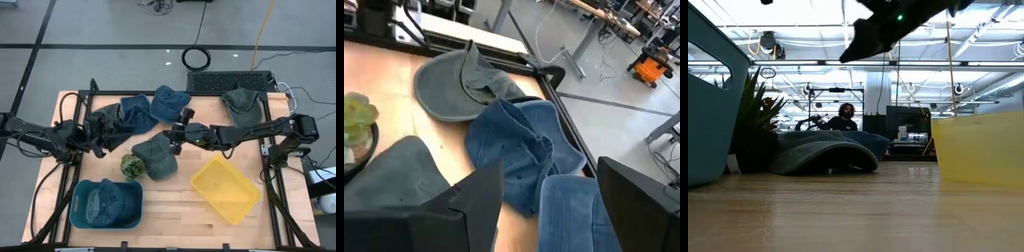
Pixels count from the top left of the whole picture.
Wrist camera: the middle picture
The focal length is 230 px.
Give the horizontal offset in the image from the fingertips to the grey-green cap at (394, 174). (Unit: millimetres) left by 153
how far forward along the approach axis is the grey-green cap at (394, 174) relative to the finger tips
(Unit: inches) 4.4
